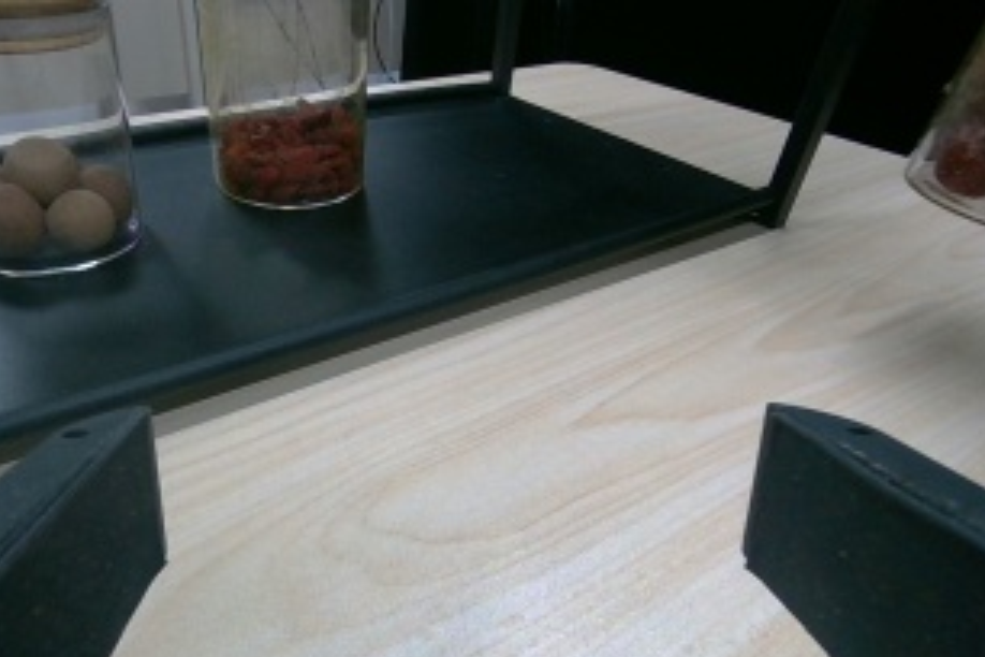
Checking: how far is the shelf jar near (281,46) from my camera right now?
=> 9.9 in.
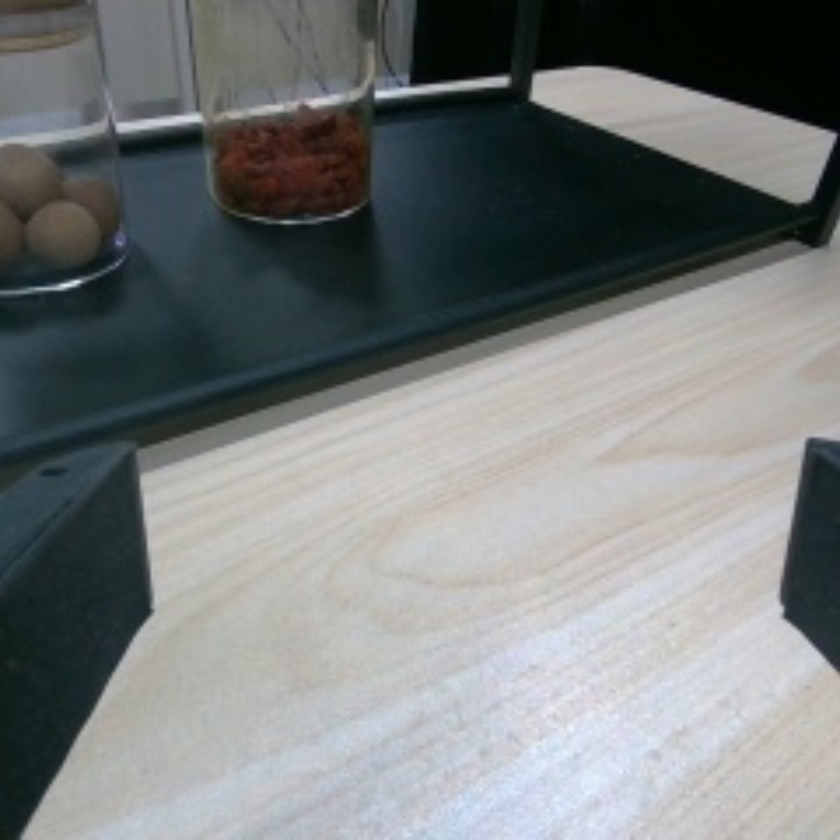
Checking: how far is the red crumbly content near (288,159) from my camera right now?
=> 10.8 in.
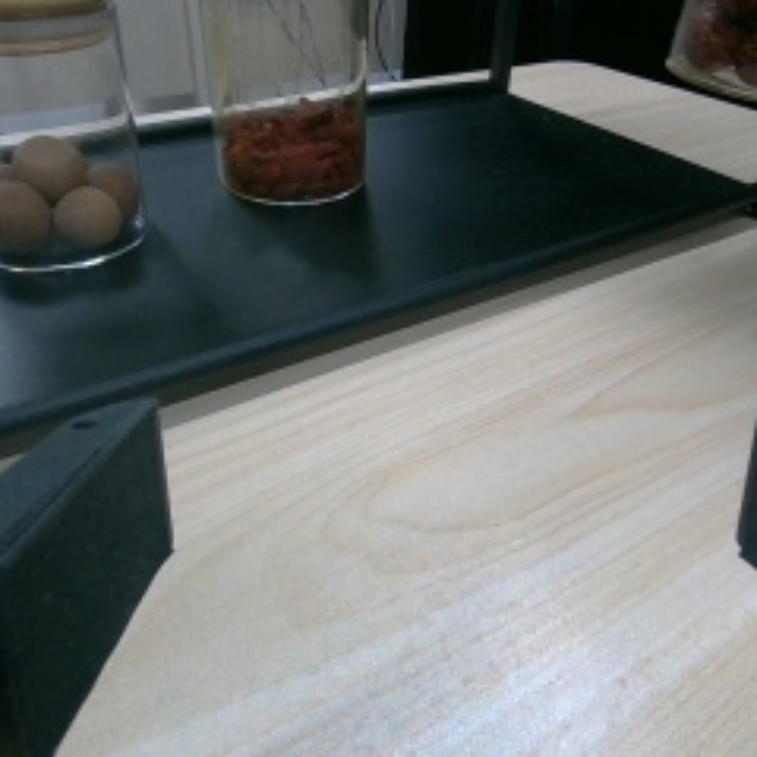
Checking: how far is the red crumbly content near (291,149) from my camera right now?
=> 10.8 in.
